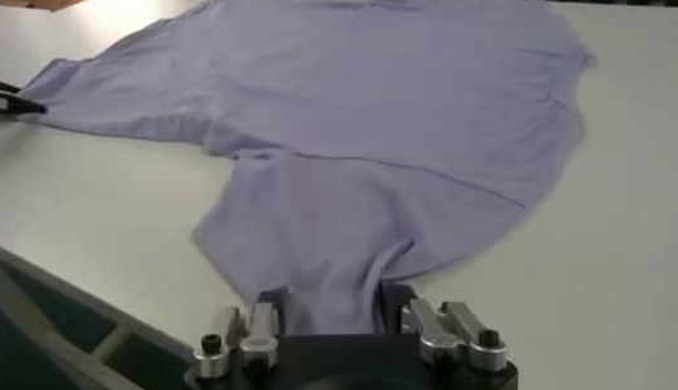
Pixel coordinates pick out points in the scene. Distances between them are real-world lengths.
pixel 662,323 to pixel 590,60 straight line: 27.3 centimeters
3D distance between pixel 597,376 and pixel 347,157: 20.4 centimeters
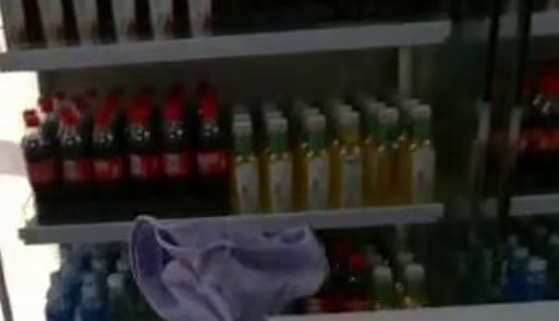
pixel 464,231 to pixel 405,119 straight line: 25.5 centimeters
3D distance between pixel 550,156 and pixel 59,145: 102.1 centimeters
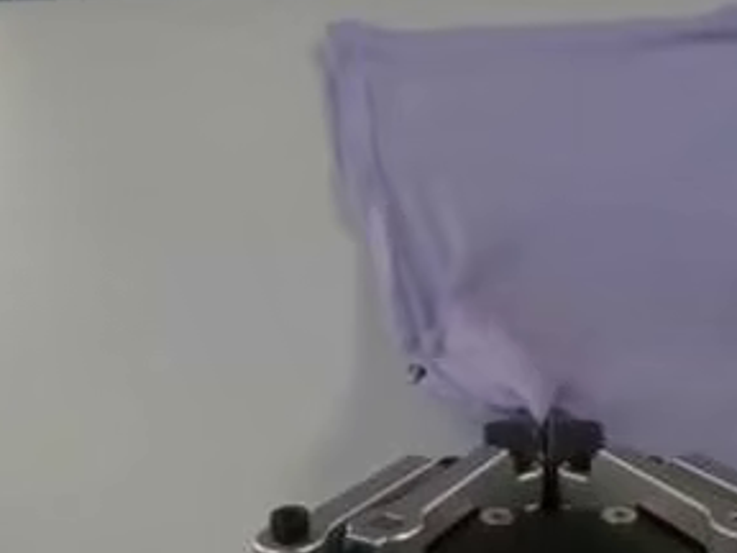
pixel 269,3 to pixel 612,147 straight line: 28.5 centimeters
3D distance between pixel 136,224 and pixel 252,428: 14.4 centimeters
